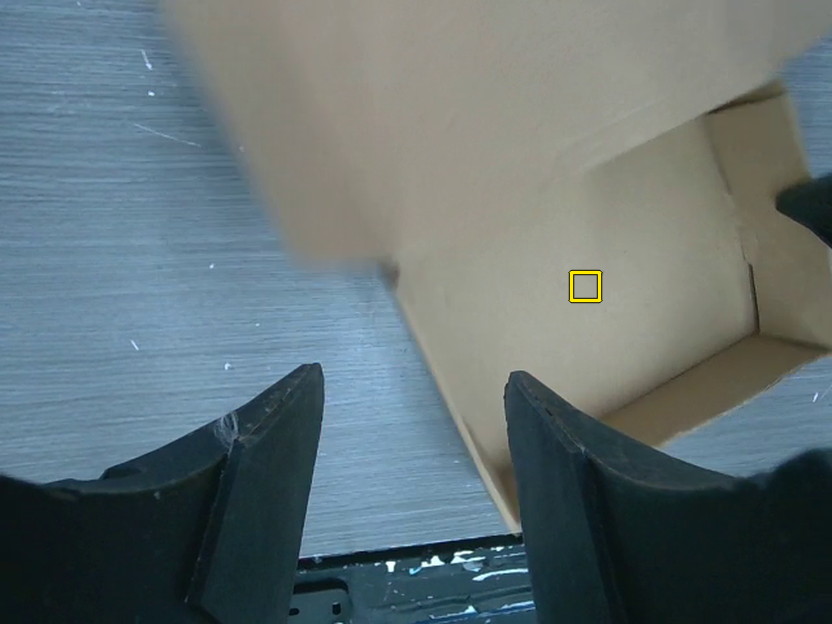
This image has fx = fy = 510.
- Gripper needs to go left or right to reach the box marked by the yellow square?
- Right.
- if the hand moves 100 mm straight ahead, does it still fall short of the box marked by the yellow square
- Yes.
